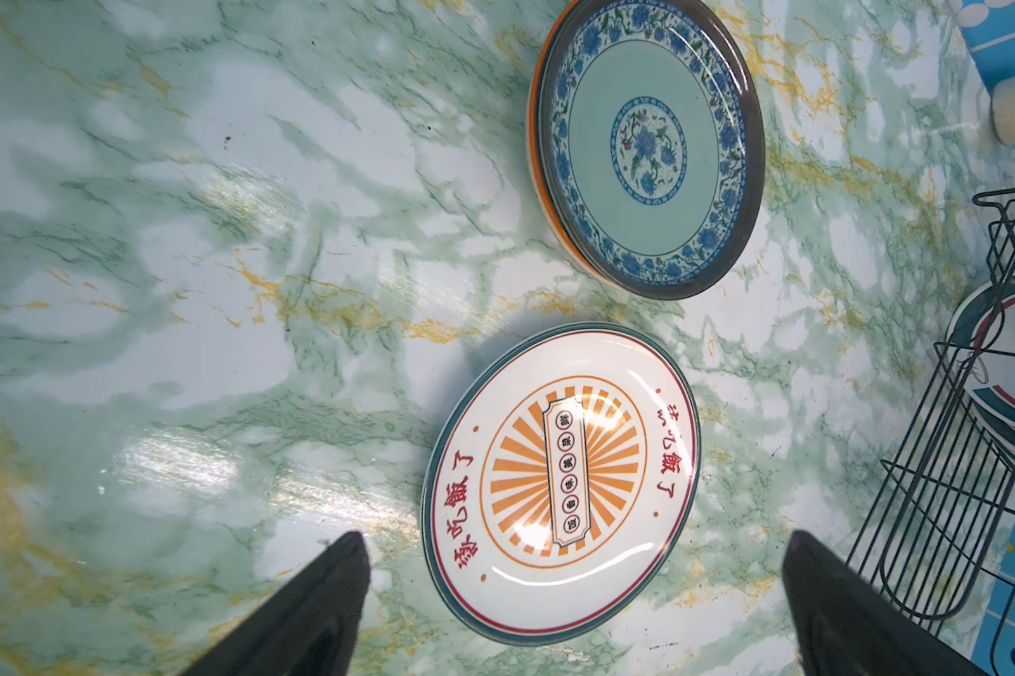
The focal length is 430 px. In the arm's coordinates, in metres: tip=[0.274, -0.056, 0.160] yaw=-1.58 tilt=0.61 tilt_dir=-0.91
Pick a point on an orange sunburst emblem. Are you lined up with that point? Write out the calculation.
Orange sunburst emblem: pixel (562, 480)
Spot straight below the gripper: (433, 389)
Gap right in the image ~ 0.074 m
Gap up in the image ~ -0.063 m
Image right, in the arm's axes = (cos(yaw), sin(yaw)) = (cos(-1.58), sin(-1.58)) = (-0.009, -1.000)
Image up, in the arm's axes = (-sin(yaw), cos(yaw)) = (1.000, -0.009)
Move = gap right * image right + gap up * image up = 0.074 * (-0.009, -1.000) + (-0.063) * (1.000, -0.009) = (-0.064, -0.073) m
New position = tip + move = (0.274, -0.056) + (-0.064, -0.073) = (0.210, -0.129) m
Distance to move = sqrt((-0.064)**2 + (-0.073)**2) = 0.097 m
Lined up (within 0.02 m)? 0.097 >= 0.02, so no
